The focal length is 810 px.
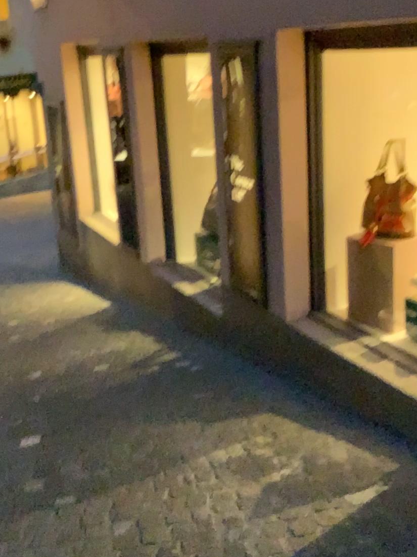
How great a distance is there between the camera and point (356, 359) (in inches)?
150

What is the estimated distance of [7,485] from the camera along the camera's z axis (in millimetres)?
3302

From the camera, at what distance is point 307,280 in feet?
14.2

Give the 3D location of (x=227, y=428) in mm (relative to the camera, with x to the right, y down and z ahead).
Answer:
(85, 680, 3695)

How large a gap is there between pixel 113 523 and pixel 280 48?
7.73 feet

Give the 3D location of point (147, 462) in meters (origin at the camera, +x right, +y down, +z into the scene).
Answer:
(-0.25, 0.77, 3.38)

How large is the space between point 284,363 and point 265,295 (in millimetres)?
398

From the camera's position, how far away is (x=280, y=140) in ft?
13.4

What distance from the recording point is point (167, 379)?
4511mm

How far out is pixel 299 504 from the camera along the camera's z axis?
2.90 m

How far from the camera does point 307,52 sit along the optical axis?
3.92 meters

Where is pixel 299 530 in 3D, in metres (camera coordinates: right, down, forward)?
(0.30, 0.83, 2.70)

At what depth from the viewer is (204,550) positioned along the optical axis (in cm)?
265

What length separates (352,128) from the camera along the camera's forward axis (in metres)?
4.21
